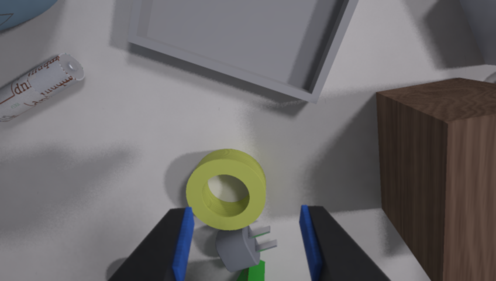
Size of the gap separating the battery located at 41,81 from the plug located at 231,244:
14 cm
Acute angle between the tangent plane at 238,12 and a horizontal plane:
0 degrees
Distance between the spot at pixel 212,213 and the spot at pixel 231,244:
3 cm
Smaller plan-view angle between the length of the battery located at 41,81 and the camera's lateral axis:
26 degrees
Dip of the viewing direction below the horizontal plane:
70 degrees
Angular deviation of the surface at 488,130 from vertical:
90 degrees
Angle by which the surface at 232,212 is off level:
90 degrees
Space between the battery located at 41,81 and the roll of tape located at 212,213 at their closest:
9 cm
